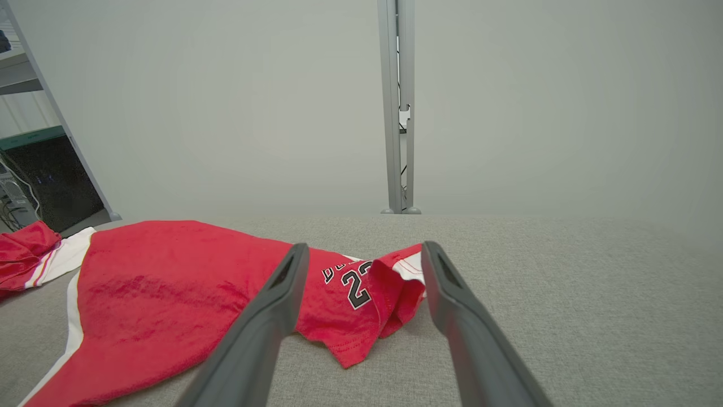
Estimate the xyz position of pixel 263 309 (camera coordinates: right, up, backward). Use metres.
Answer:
(-0.026, -0.022, -0.075)

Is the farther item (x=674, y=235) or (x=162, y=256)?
(x=674, y=235)

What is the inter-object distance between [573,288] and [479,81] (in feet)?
1.599

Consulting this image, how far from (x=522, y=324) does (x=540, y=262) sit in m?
0.105

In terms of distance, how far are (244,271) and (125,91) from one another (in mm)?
818

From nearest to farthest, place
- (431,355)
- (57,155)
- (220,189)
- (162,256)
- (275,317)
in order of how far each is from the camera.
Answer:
(275,317)
(431,355)
(162,256)
(220,189)
(57,155)

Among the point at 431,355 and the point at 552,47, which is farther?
the point at 552,47

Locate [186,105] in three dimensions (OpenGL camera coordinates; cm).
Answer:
(-45.7, 31.9, -72.7)

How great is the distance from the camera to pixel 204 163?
804 millimetres

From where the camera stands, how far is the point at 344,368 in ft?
0.703

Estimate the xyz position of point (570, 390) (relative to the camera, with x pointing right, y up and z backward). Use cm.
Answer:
(14.4, -11.2, -18.6)

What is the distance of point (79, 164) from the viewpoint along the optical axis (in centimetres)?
159.8

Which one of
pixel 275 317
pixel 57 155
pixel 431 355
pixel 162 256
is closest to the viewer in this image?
pixel 275 317

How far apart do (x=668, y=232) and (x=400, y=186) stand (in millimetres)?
505

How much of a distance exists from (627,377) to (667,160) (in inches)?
26.11

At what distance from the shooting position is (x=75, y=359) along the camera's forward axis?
9.23 inches

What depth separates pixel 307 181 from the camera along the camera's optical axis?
2.539 ft

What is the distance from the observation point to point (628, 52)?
0.503 m

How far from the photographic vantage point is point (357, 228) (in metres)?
0.421

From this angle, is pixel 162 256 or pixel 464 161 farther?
pixel 464 161

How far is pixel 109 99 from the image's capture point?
2.477 feet

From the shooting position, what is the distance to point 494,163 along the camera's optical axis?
66.1 centimetres

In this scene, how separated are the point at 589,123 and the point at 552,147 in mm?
81
